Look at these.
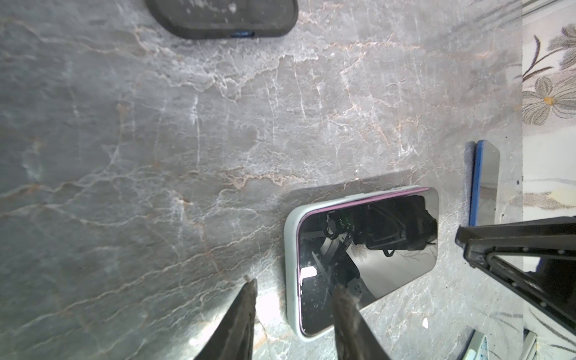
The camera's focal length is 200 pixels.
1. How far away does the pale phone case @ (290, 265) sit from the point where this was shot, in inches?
4.4 inches.
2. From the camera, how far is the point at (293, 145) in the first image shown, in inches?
4.8 inches.
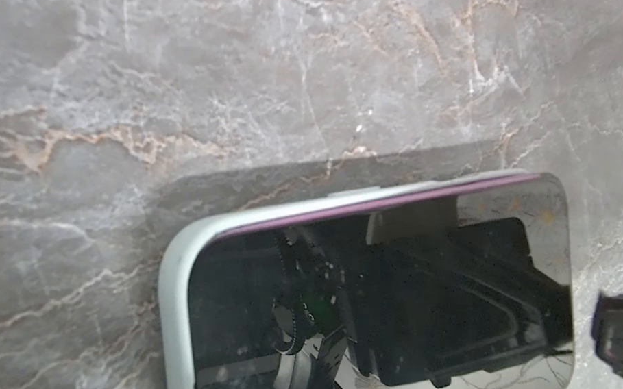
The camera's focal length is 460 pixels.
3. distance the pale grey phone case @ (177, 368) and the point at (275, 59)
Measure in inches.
2.9 inches.
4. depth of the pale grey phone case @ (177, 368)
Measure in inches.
3.4 inches.
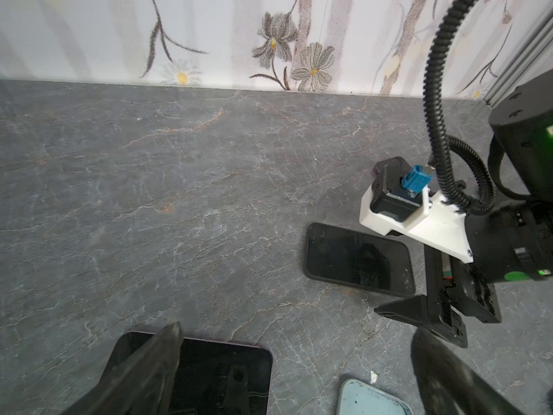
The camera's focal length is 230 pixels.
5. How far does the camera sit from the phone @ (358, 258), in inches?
11.8 inches.
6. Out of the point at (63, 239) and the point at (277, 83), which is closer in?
The point at (63, 239).
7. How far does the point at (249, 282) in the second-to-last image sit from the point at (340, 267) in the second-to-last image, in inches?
1.0 inches.
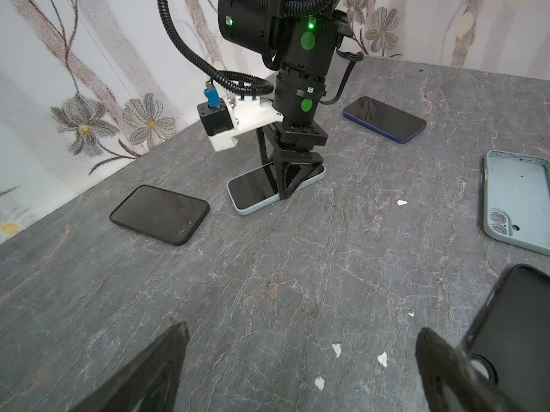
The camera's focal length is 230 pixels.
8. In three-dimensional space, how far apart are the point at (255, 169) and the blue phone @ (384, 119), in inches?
9.8 inches.
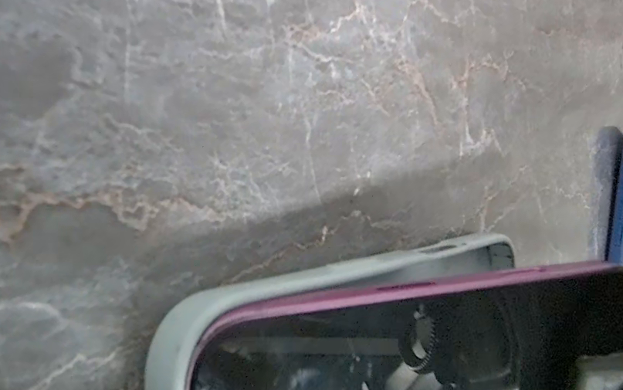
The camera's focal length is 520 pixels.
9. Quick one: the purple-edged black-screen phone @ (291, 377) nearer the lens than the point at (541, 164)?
Yep.
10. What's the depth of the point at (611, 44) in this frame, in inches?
12.0 inches.
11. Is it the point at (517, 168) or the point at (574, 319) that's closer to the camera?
The point at (574, 319).
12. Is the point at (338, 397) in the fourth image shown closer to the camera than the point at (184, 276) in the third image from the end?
Yep.
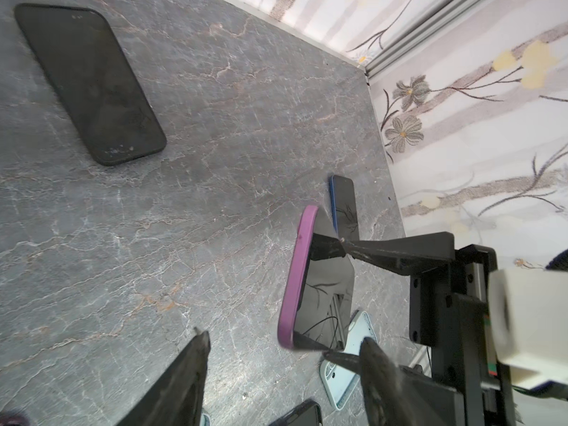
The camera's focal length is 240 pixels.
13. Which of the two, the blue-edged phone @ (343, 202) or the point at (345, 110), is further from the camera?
The point at (345, 110).
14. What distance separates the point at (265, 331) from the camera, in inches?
12.7 inches.
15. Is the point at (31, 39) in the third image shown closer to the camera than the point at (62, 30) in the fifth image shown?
Nope.
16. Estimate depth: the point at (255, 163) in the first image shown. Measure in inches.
4.3 inches.
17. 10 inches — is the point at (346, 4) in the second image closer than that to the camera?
Yep.
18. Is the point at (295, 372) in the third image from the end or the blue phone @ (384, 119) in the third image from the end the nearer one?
The point at (295, 372) in the third image from the end.
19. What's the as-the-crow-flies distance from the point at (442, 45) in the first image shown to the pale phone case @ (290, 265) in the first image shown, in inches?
10.9 inches.
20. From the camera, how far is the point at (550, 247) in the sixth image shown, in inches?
20.6 inches.
